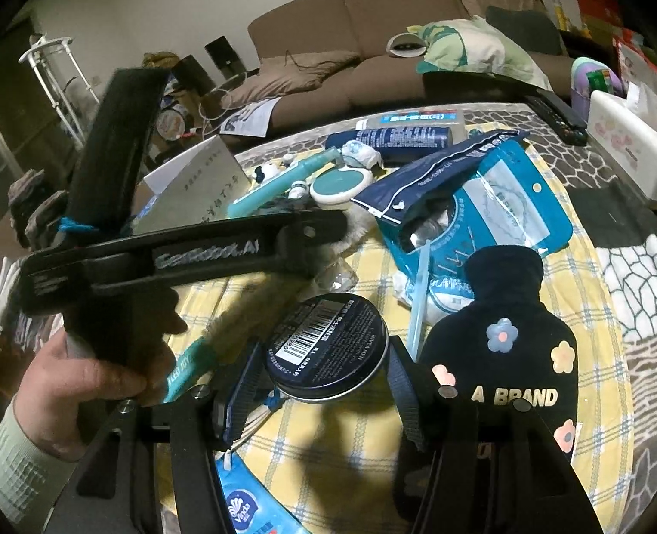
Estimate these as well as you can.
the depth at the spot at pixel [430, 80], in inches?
Roughly 26.5 inches from the viewpoint.
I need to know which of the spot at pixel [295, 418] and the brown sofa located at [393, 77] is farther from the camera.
That's the brown sofa located at [393, 77].
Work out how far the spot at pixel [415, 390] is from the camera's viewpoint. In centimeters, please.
Roughly 7.8 centimeters from the viewpoint.
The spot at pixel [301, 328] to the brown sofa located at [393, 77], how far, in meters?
approx 0.947 meters
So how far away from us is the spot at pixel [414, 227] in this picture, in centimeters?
I'd say 20.5 centimeters.
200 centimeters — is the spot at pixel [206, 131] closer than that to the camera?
yes
